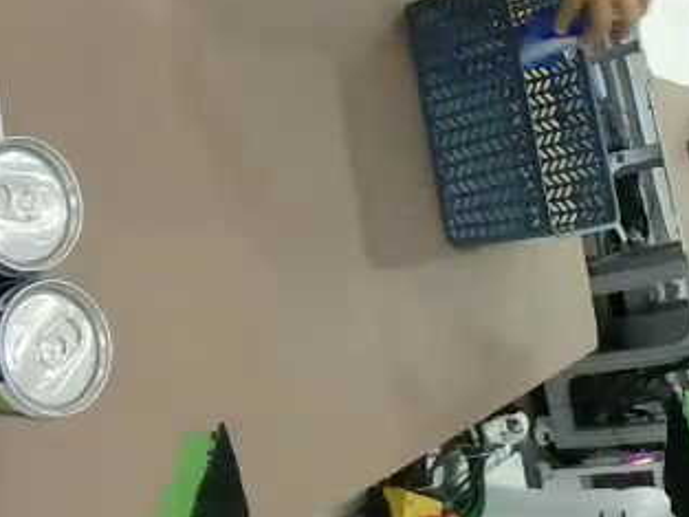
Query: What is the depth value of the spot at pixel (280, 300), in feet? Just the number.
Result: 2.1
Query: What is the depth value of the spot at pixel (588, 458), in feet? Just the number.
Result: 10.1
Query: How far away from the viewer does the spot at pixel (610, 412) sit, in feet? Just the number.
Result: 10.1
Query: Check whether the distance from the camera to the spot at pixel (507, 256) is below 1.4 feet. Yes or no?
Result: no
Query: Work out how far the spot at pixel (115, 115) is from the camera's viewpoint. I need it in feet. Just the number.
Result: 1.7
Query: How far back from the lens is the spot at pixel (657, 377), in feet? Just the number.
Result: 9.8
